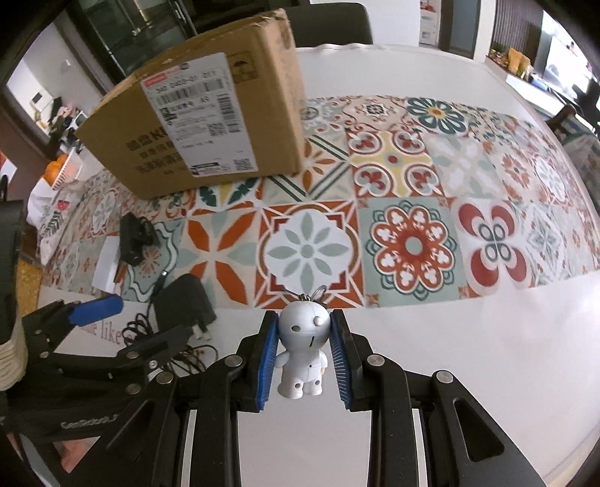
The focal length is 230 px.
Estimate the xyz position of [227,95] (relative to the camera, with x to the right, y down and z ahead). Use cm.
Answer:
(-5.7, -12.1, 13.4)

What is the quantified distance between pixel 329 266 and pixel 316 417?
0.405 ft

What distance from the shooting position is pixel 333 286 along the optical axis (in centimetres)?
18.2

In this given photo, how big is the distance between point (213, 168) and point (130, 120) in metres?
0.105

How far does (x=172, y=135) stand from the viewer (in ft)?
0.540

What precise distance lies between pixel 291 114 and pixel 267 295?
152mm

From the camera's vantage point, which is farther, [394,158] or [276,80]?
[394,158]

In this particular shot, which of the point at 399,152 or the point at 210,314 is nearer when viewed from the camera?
the point at 210,314

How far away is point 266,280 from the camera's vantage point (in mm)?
194

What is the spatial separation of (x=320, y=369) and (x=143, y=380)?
0.090 m

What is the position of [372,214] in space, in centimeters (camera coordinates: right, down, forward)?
(6.2, -3.9, 19.8)

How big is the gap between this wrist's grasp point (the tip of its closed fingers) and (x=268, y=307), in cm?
6.3

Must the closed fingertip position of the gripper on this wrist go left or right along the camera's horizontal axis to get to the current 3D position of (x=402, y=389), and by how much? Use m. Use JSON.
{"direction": "right", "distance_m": 0.030}

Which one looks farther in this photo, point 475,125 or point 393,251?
point 475,125

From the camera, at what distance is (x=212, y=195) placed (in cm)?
24.2

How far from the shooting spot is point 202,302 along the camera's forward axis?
17.4cm

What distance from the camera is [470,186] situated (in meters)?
0.190

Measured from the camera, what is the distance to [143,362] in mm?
89

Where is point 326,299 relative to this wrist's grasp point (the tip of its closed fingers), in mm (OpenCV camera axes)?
(17, -4, 50)

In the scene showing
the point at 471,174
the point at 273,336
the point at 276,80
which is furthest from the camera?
the point at 471,174

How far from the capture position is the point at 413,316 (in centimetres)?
16.1

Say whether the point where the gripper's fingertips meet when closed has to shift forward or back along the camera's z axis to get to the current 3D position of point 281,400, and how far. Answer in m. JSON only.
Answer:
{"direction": "forward", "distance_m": 0.027}

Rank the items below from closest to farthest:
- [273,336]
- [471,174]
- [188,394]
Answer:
[188,394] → [273,336] → [471,174]

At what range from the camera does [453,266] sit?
0.168m

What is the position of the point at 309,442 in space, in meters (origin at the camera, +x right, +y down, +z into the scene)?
(0.005, 0.145, 0.139)

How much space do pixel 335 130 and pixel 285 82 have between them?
0.384 feet

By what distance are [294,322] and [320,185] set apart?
15.3cm
